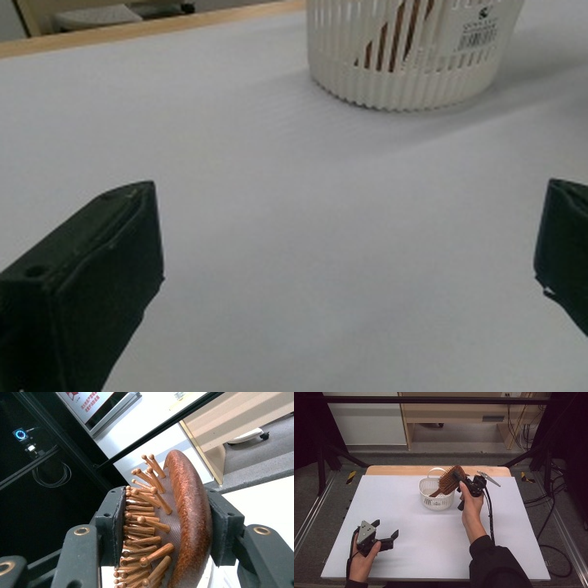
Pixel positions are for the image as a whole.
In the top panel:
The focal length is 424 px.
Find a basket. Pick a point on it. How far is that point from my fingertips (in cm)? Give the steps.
Where the fingertips would meet: at (338, 201), depth ≈ 11.4 cm
Basket: at (419, 28), depth ≈ 25.0 cm
Ahead = object depth - fingertip depth = 25.0 - 11.4 = 13.6 cm
Right of the fingertips ≈ 6.0 cm
Down from the fingertips ≈ -9.3 cm
Total distance = √(ahead² + right² + down²) = √(13.6² + 6.0² + (-9.3)²) = 17.5 cm
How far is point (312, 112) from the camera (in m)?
0.293
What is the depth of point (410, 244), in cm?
20.3
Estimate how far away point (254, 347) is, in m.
0.163
